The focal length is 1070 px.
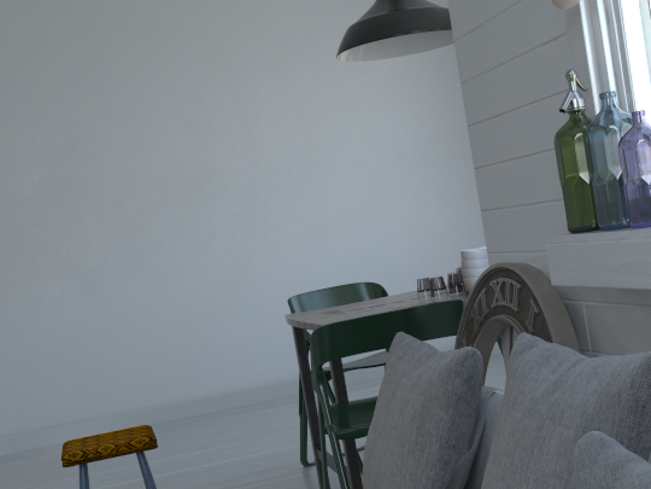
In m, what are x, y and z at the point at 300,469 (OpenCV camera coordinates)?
(-0.14, 1.29, 6.08)

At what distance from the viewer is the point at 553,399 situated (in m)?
2.17

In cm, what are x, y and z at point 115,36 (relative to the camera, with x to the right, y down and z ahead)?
(-167, -165, 865)

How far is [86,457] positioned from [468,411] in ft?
8.27

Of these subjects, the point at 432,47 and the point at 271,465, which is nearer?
the point at 432,47

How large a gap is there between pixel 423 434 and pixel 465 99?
1.45 m

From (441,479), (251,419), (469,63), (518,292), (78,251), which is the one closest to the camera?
(441,479)

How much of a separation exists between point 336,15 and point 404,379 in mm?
6548

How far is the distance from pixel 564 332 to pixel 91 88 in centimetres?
631

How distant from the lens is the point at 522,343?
2461 mm

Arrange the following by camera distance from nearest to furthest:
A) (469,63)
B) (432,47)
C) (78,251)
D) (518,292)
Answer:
(518,292)
(469,63)
(432,47)
(78,251)

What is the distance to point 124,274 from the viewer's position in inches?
339

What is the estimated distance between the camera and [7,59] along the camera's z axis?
27.8ft

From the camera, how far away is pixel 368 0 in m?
9.11

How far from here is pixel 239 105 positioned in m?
8.85

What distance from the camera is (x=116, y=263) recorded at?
861cm

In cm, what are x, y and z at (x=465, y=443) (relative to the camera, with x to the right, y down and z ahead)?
(35, 49, 261)

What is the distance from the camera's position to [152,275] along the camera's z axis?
8673 mm

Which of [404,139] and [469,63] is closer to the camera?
[469,63]

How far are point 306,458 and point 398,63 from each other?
4194mm

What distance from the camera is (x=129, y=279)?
28.3ft

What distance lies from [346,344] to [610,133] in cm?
463

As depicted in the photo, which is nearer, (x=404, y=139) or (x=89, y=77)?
(x=89, y=77)
